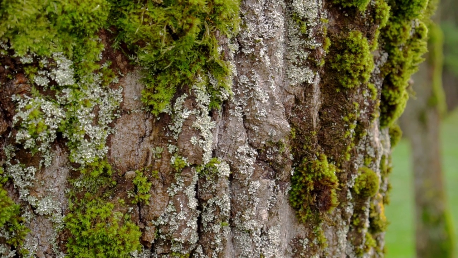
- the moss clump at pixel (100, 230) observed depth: 50.7 cm.
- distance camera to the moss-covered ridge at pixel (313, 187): 55.0 cm.
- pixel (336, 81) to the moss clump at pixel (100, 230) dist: 28.5 cm.
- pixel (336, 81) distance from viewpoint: 55.4 cm.
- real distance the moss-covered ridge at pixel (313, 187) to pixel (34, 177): 28.0 cm.
